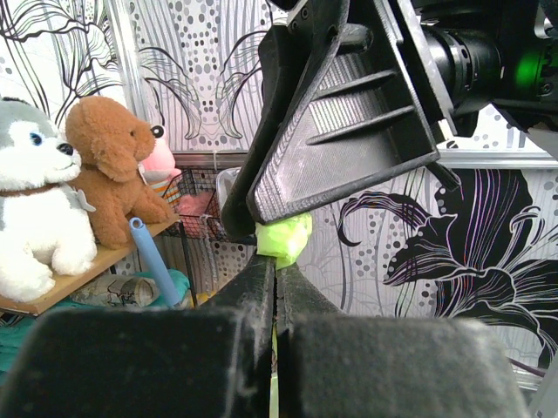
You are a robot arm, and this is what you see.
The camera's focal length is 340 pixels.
The straight-line distance between the surface at x=38, y=181 and the bag at x=283, y=238 is 0.403 metres.
The distance from the camera to the bag at x=283, y=238 is 0.126 metres.
The actual distance between the surface at x=173, y=46 and the surface at x=111, y=246 is close to 0.465 metres.
